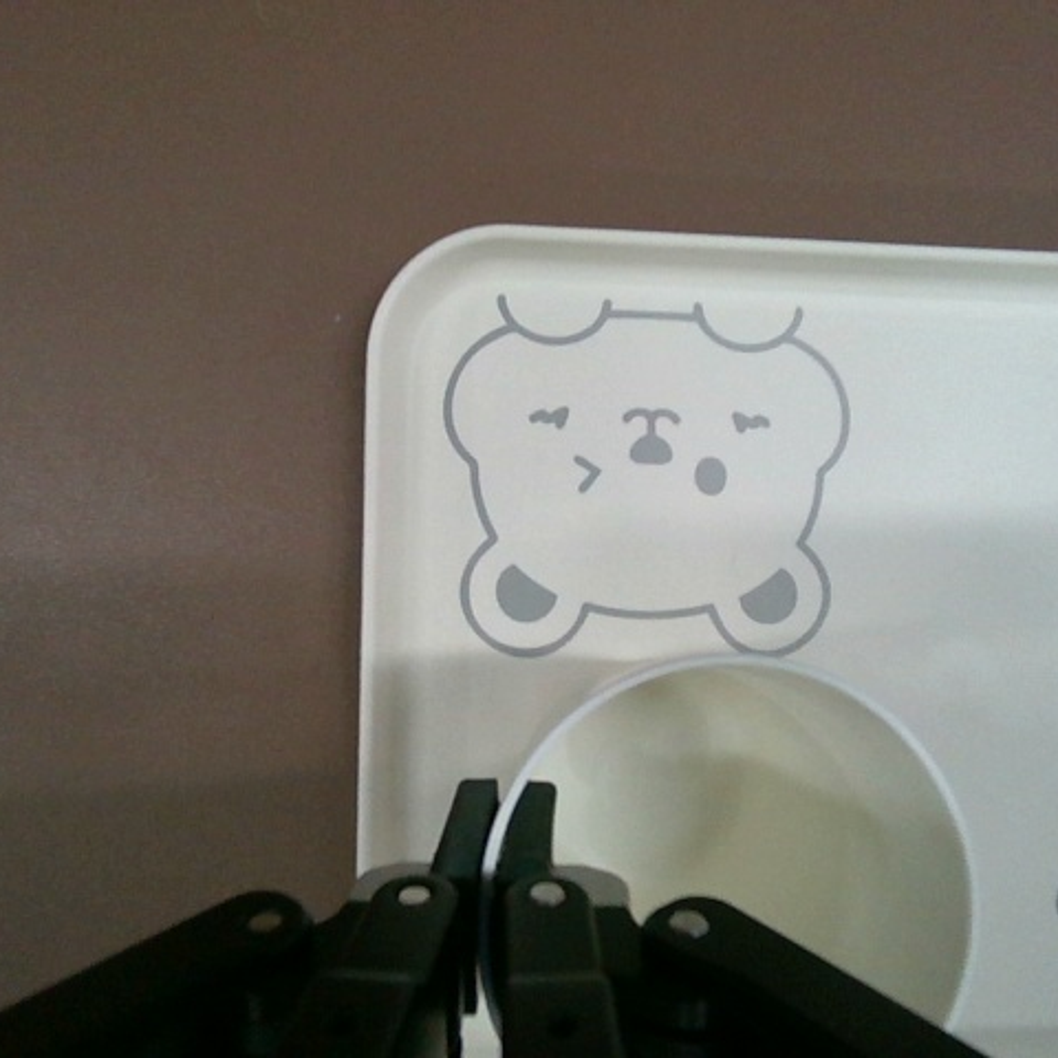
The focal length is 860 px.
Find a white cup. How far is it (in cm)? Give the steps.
Pixel: (770, 829)
Edge pixels: (551, 737), (969, 883)
Span in the image = sqrt((969 - 551)^2 + (883 - 737)^2) = 443 px
Physical span ≈ 9.5 cm
Depth = focal length * physical span / span in the image = 860 * 9.5 / 443 = 18.4 cm
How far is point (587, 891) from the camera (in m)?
0.12
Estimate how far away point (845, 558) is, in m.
0.22
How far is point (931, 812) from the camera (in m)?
0.17
